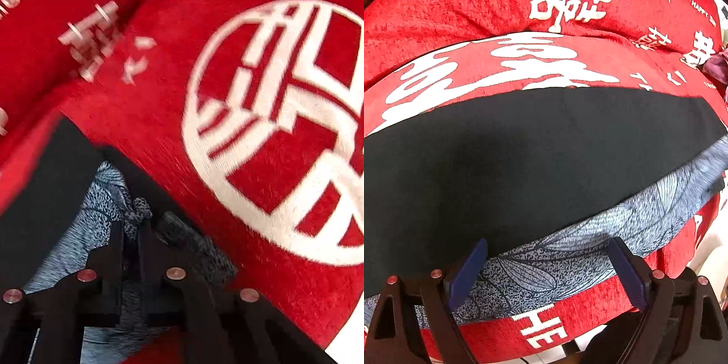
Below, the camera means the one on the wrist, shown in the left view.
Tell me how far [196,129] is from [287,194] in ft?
0.309

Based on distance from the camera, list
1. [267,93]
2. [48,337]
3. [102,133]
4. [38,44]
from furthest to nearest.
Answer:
[38,44] > [102,133] > [267,93] > [48,337]

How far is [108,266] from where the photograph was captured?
3.41 inches

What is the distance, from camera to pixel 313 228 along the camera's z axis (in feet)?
0.430

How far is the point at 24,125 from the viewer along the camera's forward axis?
1.216 ft

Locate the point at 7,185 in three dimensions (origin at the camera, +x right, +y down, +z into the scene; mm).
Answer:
(-257, 9, 291)

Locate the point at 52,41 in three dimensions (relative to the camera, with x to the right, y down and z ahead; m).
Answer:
(-0.229, -0.265, 0.343)

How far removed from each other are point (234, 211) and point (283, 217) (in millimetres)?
32

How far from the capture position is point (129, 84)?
30.9cm

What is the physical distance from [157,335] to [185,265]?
77 mm

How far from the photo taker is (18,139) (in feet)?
1.213

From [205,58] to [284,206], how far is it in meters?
0.184

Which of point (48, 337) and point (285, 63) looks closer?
point (48, 337)

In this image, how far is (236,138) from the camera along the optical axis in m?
0.178

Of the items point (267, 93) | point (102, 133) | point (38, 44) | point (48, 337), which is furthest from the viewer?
point (38, 44)

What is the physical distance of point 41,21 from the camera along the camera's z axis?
32.0cm

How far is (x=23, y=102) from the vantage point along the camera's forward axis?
0.352m

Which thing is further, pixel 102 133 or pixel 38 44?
pixel 38 44

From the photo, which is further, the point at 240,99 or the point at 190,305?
the point at 240,99

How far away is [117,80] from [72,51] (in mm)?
146

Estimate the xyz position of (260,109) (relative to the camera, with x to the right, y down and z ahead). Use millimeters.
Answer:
(66, -56, 182)

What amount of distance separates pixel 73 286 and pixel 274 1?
0.352 m

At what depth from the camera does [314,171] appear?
0.146 m
